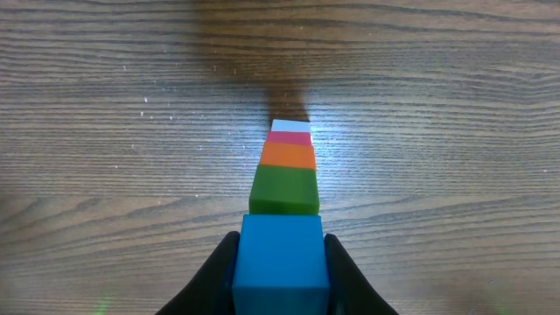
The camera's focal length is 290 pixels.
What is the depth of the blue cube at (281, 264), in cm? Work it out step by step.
Physical size ~ 2.4 cm
Endpoints: (236, 264), (325, 264)
Size in the image = 325 - 236 = 89 px
Depth = focal length * physical size / size in the image = 290 * 2.4 / 89 = 7.8 cm
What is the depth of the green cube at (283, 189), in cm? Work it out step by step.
Physical size ~ 2.5 cm
Endpoints: (252, 189), (317, 190)
Size in the image = sqrt((317 - 252)**2 + (190 - 189)**2) = 65 px
Depth = focal length * physical size / size in the image = 290 * 2.5 / 65 = 11.2 cm
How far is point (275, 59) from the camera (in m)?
0.180
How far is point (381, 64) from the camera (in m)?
0.179
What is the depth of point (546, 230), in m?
0.229
